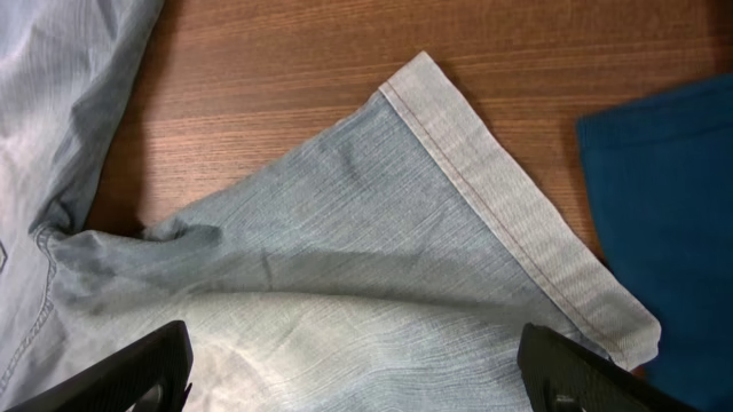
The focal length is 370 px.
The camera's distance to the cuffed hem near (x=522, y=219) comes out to twenty-one centimetres.
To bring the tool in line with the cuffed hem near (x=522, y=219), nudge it right.
